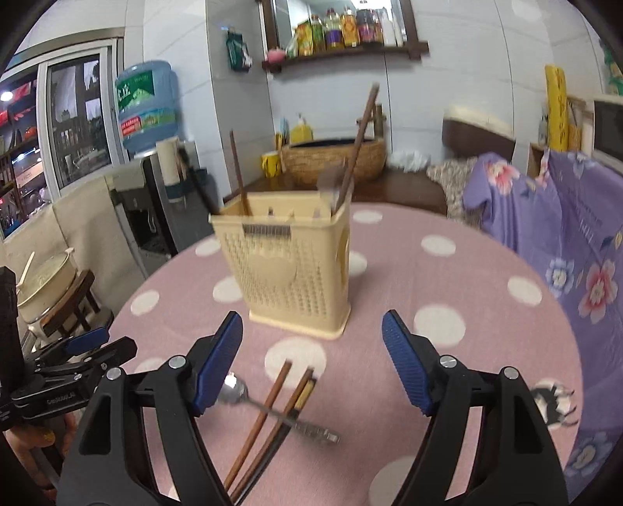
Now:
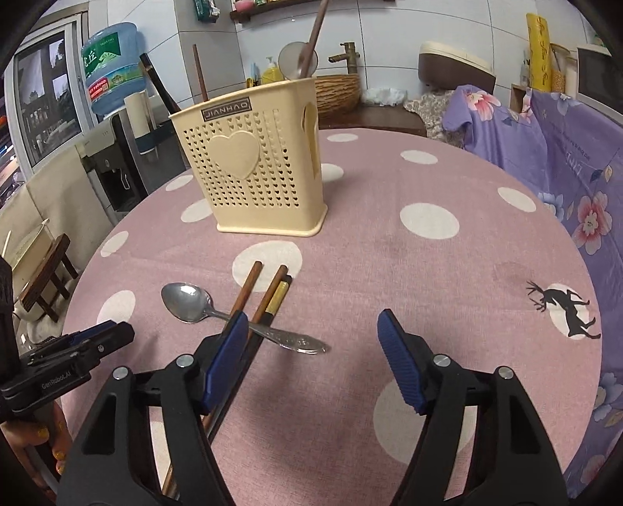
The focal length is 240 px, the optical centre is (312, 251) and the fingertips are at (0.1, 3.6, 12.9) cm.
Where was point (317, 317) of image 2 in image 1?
[336, 413]
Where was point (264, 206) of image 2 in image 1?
[295, 310]
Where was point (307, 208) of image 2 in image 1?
[333, 318]
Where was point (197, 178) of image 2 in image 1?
[233, 271]
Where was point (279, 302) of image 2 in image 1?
[305, 399]
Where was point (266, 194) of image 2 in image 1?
[298, 301]
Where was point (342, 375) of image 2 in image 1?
[351, 461]
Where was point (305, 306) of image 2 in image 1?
[326, 403]
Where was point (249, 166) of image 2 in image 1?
[285, 281]
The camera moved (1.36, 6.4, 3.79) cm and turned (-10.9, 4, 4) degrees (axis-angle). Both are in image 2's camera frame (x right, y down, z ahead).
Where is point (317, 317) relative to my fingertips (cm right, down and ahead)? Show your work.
In image 1: (336, 413)
Lens distortion: too large to triangulate
Depth ≈ 17.7 cm
Right of the camera = (x − centre x) × depth / focal length = (317 − 312) × 17.7 / 240 = 0.4 cm
Down from the camera = (y − centre y) × depth / focal length = (317 − 251) × 17.7 / 240 = 4.9 cm
From the fingertips = (right, down, depth) − fingertips = (0.4, 4.9, 17.7) − (0.1, 3.6, 12.9) = (0.3, 1.3, 4.8) cm
If I closed now, would that point be between the fingertips? no
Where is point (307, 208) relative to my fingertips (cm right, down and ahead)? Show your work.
In image 1: (333, 318)
Lens distortion: small
With the camera's turn undone = (333, 318) rotated by (10.9, -4, -4) degrees = (319, 270)
Disparity in y = 270 − 208 = 62 px
Pixels from centre = 270 − 251 = 19 px
Depth = (focal length × move down − pixels from centre × move ahead) / disparity = (240 × 6.4 − 19 × 3.79) / 62 = (1536 − 72.01) / 62 = 1463.99 / 62 = 23.6 cm
Right of the camera = (x − centre x) × depth / focal length = (307 − 312) × 23.6 / 240 = -0.5 cm
Down from the camera = (y − centre y) × depth / focal length = (208 − 251) × 23.6 / 240 = -4.2 cm
From the fingertips = (right, down, depth) − fingertips = (-0.5, -4.2, 23.6) − (0.1, 3.6, 12.9) = (-0.6, -7.8, 10.7) cm
If I closed now, would that point be between the fingertips? no
